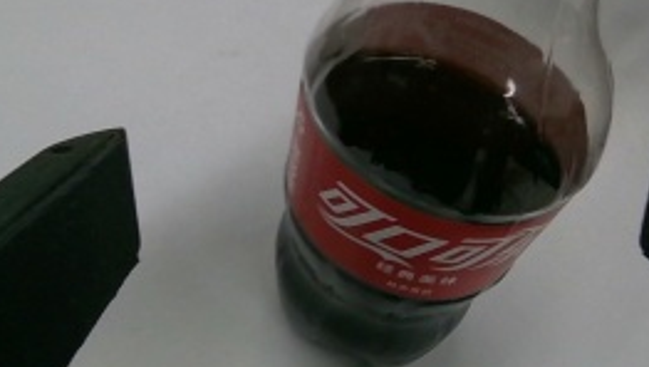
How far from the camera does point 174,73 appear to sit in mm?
237

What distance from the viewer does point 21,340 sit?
67mm

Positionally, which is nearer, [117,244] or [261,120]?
[117,244]

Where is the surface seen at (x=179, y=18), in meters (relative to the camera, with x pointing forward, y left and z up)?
(0.256, 0.069, 0.079)

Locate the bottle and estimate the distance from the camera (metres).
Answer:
[437, 169], 0.104 metres

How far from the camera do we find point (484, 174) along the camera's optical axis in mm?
103

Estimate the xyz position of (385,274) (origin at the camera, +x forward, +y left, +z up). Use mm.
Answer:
(125, -14, -21)

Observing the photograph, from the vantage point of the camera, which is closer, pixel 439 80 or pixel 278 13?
pixel 439 80

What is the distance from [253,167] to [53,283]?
0.144m

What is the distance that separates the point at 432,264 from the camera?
0.119 m

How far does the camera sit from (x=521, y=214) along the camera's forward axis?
0.108 m

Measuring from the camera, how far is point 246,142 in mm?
221

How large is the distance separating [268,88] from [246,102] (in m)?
0.013

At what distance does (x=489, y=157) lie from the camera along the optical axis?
102 millimetres

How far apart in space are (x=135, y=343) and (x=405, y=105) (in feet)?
0.395

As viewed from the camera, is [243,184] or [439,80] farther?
[243,184]

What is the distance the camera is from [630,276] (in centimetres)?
21.0

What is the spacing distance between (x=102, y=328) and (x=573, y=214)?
0.603 feet
